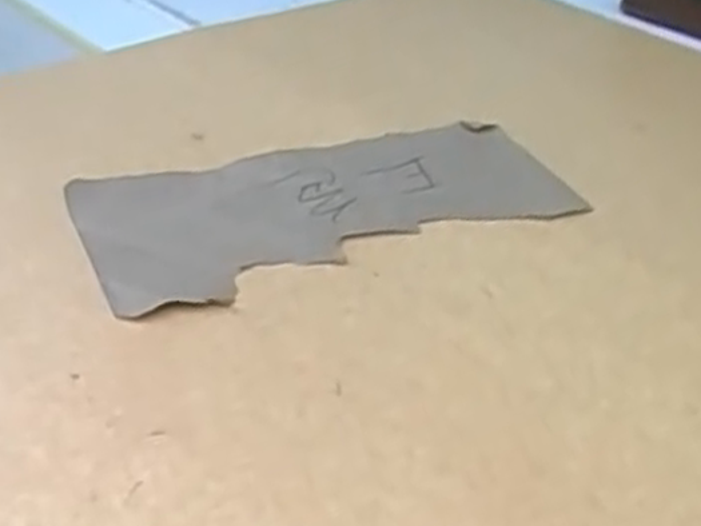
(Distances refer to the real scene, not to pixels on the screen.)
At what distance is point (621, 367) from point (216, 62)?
43.6cm

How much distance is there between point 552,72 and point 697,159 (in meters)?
0.184

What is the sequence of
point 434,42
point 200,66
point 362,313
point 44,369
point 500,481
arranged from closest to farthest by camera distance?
point 500,481
point 44,369
point 362,313
point 200,66
point 434,42

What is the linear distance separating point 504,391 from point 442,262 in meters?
0.113

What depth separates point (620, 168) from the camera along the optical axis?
0.650m

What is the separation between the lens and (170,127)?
2.209 feet

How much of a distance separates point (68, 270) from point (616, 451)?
29.6 centimetres

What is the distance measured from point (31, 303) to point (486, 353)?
9.08 inches

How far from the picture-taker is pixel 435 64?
83.5cm

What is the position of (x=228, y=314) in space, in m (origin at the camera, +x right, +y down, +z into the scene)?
(-0.062, 0.026, 0.500)

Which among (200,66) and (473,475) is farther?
(200,66)

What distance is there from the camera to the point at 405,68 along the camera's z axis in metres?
0.823

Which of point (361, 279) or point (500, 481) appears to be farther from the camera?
point (361, 279)

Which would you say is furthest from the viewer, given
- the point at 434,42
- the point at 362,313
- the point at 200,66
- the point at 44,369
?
the point at 434,42

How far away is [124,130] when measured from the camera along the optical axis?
0.670 meters

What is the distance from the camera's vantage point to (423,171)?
63.3 centimetres

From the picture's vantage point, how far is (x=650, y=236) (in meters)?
0.573

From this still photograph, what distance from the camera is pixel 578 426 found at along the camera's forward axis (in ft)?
1.428

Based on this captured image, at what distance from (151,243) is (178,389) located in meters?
0.133

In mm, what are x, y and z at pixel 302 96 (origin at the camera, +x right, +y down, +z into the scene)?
(-36, -126, 735)

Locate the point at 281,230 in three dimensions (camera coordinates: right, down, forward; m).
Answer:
(-0.041, -0.019, 0.571)

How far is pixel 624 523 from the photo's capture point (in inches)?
15.26

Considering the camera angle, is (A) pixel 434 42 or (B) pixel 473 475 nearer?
(B) pixel 473 475
